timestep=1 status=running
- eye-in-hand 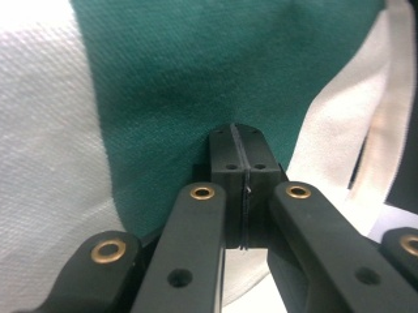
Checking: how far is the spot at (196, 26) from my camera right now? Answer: 10.1 cm
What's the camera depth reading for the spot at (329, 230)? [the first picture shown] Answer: 6.0 cm
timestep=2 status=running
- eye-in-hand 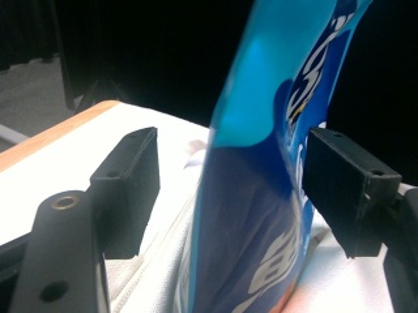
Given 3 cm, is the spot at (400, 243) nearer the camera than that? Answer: nope
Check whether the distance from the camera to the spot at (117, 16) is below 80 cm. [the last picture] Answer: nope
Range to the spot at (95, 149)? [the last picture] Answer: 38.2 cm
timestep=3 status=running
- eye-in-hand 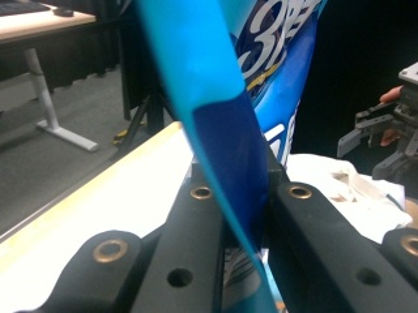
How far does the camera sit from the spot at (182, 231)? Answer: 6.3 cm
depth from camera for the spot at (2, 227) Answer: 122.7 cm
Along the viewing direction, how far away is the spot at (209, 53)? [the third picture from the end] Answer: 11.0 cm
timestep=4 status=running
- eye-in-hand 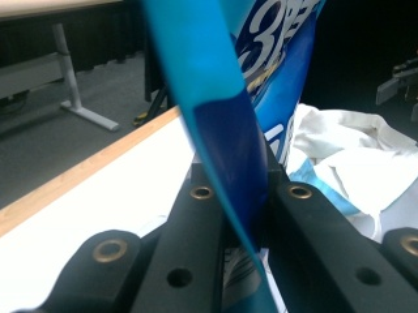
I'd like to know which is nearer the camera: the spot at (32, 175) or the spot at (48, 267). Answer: the spot at (48, 267)
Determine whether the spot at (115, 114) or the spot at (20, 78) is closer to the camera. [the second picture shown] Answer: the spot at (115, 114)
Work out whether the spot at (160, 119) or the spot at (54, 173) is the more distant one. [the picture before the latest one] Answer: the spot at (160, 119)
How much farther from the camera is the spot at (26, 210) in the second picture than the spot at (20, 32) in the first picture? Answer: 21.7 cm
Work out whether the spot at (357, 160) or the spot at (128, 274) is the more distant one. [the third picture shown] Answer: the spot at (357, 160)
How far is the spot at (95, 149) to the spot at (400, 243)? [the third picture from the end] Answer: 37.3 cm
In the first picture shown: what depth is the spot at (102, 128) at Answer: 9.6 cm
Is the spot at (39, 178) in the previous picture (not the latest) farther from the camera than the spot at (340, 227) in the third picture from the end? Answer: yep
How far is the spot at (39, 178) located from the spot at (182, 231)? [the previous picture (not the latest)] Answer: 167.3 cm
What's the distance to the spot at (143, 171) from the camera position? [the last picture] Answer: 49.2 cm
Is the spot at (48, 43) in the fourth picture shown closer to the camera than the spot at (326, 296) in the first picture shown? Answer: nope
